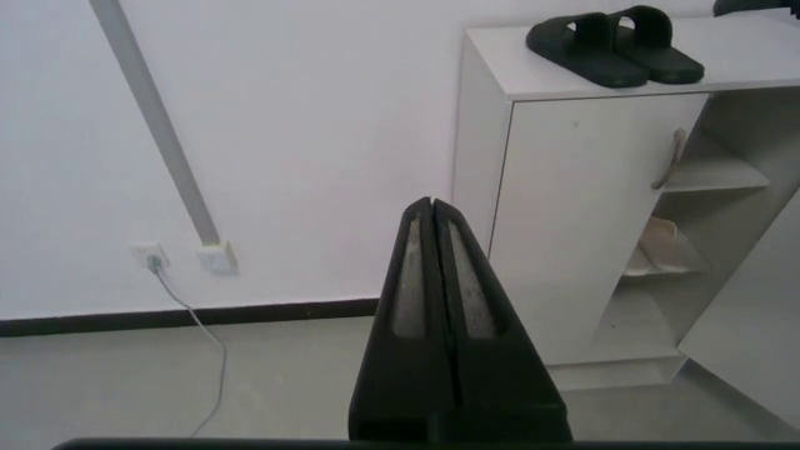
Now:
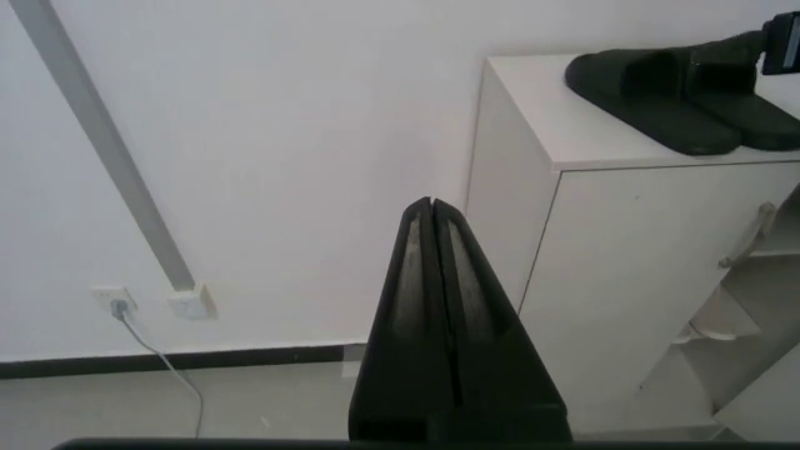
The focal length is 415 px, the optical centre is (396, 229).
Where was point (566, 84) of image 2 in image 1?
[527, 46]
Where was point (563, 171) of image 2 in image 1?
[514, 102]
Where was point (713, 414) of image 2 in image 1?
[676, 345]
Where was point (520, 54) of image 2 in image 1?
[493, 27]
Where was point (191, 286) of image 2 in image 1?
[217, 242]
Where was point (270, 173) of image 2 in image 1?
[287, 135]
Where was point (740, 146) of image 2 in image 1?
[649, 81]
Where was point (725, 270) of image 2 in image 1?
[657, 193]
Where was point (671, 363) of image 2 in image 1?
[642, 305]
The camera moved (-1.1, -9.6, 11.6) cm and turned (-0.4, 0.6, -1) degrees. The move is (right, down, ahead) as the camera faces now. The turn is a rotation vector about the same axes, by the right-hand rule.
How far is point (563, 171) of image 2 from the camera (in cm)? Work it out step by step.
In image 1: (514, 102)
Lens distortion: small
Corrected for the turn = (514, 102) rotated by (0.4, -0.6, 1) degrees = (512, 101)
Parallax in y = 101 − 171 = -70 px
Pixels from centre = 101 − 229 = -128 px
Depth = (focal length × move down − pixels from centre × move ahead) / parallax = (415 × (-9.6) − (-128) × 11.6) / (-70) = (-3984 − (-1484.8)) / (-70) = -2499.2 / (-70) = 35.7 cm
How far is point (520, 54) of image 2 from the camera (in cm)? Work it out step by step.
In image 1: (493, 27)
Lens distortion: small
Corrected for the turn = (493, 27) rotated by (0.4, -0.6, 1) degrees = (492, 26)
Parallax in x = 492 − 520 = -28 px
Pixels from centre = 492 − 396 = 96 px
Depth = (focal length × move right − pixels from centre × move ahead) / parallax = (415 × (-1.1) − 96 × 11.6) / (-28) = (-456.5 − 1113.6) / (-28) = -1570.1 / (-28) = 56.1 cm
